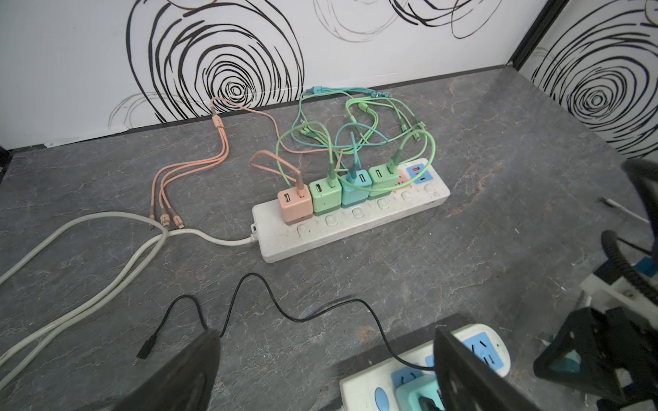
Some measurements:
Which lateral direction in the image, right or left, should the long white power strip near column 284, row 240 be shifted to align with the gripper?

Right.

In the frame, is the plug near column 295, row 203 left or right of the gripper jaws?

Left.

